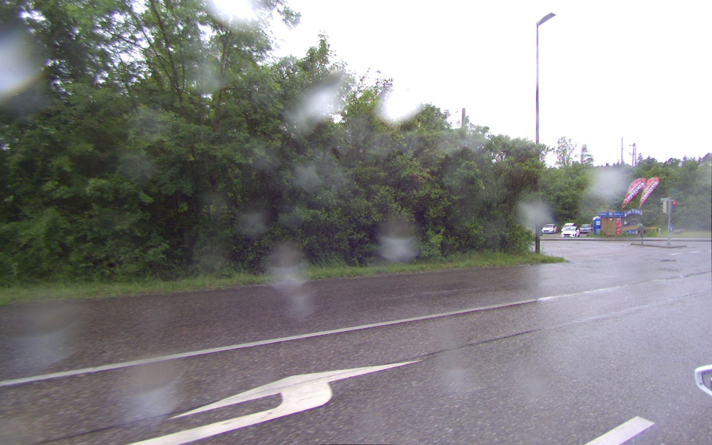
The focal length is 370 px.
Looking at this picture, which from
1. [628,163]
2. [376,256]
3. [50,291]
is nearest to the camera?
[50,291]

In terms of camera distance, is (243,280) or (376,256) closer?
(243,280)

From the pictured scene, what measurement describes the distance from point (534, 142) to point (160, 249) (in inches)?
582

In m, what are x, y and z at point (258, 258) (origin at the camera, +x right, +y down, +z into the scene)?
(-2.86, 0.90, 10.42)

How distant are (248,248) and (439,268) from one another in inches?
248

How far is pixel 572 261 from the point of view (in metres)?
12.9

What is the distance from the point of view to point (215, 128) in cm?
941

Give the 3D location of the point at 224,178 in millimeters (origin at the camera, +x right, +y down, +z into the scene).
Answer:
(-4392, -1473, 11992)

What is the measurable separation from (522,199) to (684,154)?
6752 cm

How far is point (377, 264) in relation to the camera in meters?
10.7

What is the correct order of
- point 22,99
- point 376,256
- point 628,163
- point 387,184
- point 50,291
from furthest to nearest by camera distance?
point 628,163 → point 376,256 → point 387,184 → point 22,99 → point 50,291

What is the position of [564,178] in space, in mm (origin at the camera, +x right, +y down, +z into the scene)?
(39199, -8490, 69494)

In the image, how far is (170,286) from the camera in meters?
7.89

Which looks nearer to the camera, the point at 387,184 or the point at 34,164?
the point at 34,164

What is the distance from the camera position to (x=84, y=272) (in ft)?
28.4

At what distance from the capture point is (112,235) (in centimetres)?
879

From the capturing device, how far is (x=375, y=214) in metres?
12.4

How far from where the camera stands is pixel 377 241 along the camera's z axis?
12139mm

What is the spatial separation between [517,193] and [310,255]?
30.5 ft

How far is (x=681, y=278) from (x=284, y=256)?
10627 mm

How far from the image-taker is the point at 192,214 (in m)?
10.9

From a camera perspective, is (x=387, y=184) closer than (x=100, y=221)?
No

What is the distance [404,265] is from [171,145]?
7.03 metres
